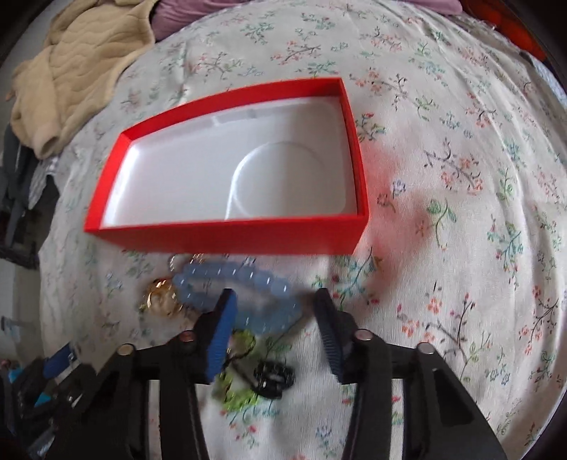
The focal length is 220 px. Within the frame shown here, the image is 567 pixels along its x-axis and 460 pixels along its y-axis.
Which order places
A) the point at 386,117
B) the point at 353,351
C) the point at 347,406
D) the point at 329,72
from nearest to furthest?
the point at 353,351 → the point at 347,406 → the point at 386,117 → the point at 329,72

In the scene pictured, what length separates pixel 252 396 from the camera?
0.361ft

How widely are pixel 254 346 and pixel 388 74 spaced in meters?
0.260

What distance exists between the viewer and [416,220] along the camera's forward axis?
0.377 ft

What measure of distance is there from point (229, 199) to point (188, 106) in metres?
0.082

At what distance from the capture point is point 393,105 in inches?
5.54

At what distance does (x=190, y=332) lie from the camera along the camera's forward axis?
3.10 inches

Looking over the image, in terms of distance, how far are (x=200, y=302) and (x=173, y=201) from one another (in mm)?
68

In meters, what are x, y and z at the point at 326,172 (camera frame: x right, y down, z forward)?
(0.024, -0.033, 0.103)

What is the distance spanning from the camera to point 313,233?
91mm

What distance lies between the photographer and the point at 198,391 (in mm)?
116

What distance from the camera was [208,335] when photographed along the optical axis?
0.079m

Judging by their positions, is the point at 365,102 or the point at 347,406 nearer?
the point at 347,406

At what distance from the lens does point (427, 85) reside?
13.6cm

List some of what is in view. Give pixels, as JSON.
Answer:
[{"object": "blue bead bracelet", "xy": [245, 293]}]

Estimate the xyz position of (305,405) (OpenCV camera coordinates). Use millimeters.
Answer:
(17, 100, 103)

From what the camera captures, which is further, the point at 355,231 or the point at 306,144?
the point at 306,144
